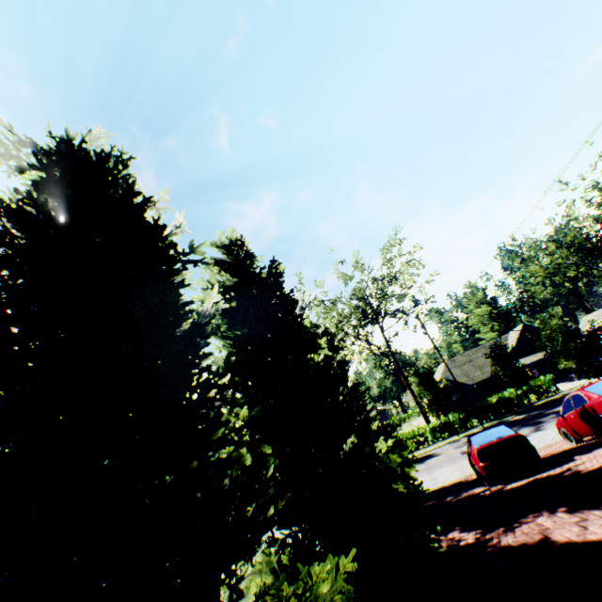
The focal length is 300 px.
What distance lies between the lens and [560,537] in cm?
526

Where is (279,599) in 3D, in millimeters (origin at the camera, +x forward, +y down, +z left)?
(3490, 3463, 245)

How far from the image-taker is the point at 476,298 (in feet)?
246

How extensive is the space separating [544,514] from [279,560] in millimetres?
5436

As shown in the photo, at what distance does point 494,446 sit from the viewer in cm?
1007

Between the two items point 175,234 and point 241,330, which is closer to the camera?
point 175,234

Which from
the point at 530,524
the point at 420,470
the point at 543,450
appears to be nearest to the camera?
the point at 530,524

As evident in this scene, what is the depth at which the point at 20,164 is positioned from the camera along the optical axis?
3.95m

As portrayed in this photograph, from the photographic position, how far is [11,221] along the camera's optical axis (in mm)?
3561

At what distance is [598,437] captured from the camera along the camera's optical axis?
10875 millimetres

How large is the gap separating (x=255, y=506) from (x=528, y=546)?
5.62 metres

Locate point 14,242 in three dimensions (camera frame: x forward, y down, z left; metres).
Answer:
(3.32, -0.65, 3.16)

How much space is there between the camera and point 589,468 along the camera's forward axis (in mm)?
7594

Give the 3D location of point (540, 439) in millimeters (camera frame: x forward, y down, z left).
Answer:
(17219, 7937, -13694)

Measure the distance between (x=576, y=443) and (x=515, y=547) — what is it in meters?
9.12

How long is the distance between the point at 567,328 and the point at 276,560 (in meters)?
22.7

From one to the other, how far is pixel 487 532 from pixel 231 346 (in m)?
7.34

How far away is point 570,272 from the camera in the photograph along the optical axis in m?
37.1

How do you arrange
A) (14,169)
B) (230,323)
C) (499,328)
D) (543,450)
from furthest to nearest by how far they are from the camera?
(499,328) > (543,450) > (230,323) > (14,169)

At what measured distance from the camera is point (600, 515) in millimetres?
5375

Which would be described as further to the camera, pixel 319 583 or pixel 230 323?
pixel 230 323

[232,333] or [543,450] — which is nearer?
[232,333]

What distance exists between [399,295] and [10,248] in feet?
124
